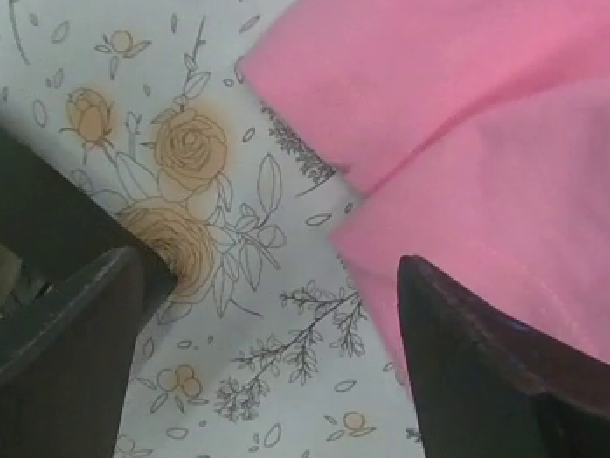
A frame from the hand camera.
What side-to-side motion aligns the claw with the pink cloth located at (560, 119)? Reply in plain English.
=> Should be 8.7 centimetres to the right.
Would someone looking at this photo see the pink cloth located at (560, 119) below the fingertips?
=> No.
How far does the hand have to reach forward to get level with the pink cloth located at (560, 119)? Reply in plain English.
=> 6.5 centimetres along the approach axis.
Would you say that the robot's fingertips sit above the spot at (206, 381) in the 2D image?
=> Yes.
